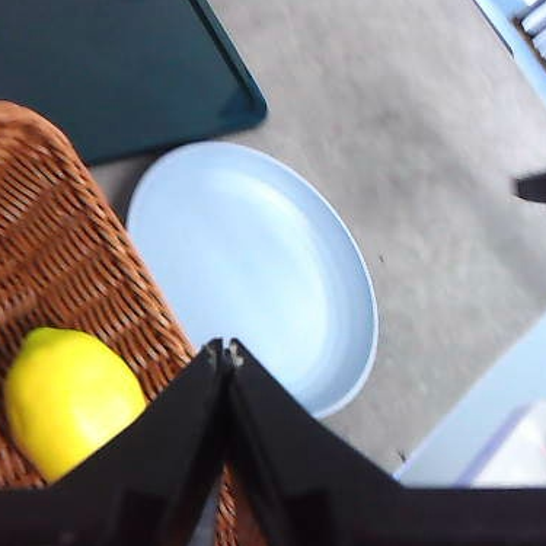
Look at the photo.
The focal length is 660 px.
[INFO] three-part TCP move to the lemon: Left: 65 mm / down: 97 mm / forward: 126 mm
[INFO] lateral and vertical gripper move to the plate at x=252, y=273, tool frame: Right: 19 mm / down: 122 mm
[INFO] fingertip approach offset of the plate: 313 mm
